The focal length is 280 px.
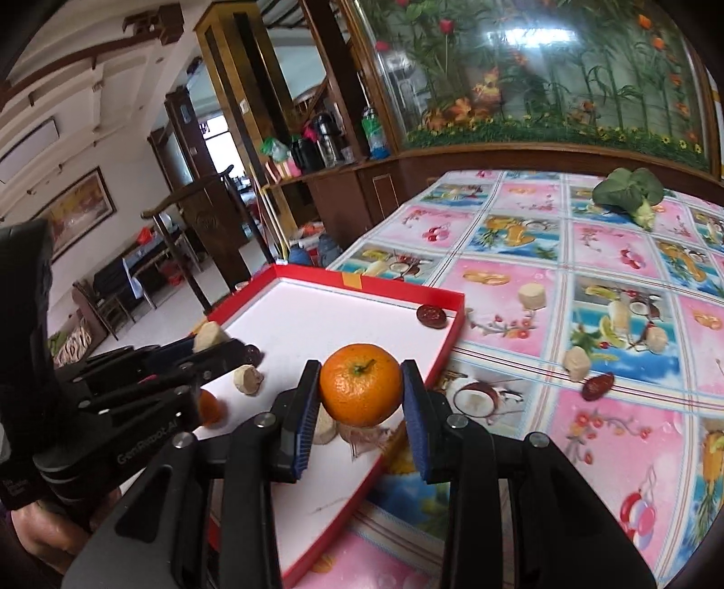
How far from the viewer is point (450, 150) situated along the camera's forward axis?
1145mm

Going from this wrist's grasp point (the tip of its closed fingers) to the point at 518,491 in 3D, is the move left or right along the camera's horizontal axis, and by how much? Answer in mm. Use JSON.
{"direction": "right", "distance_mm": 44}

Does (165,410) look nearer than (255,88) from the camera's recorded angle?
Yes

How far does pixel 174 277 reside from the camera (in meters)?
3.255

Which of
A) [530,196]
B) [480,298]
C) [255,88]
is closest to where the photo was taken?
[480,298]

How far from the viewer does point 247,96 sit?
5.030 ft

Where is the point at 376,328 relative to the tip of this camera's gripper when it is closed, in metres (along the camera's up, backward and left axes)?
(0.009, -0.129, -0.015)

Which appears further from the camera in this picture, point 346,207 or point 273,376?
point 346,207

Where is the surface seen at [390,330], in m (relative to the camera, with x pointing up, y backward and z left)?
(-0.029, -0.250, -0.029)

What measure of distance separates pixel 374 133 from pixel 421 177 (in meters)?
0.350

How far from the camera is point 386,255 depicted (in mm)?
374

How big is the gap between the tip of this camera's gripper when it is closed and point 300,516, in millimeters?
108

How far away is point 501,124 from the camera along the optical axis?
990mm

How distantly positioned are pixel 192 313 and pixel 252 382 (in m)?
2.615

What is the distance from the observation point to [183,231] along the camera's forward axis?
306.3 cm

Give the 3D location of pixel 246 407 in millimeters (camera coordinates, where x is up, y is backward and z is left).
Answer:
(-93, -214, 97)

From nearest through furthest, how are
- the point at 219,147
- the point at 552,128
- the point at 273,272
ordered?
the point at 273,272
the point at 552,128
the point at 219,147

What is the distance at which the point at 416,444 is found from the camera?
77 mm

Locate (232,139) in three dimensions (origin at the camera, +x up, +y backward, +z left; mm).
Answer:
(1341, -1894, 1062)

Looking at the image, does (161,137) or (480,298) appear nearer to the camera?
(480,298)

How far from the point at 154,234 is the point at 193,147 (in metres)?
1.249

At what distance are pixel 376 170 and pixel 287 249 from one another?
3.404ft

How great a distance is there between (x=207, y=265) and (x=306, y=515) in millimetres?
3948

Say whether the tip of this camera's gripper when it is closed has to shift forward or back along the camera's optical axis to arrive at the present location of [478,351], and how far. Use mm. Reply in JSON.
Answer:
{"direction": "forward", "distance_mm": 80}

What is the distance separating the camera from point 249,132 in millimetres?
1734

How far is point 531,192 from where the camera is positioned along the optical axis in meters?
0.424

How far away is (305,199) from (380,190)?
2.876ft
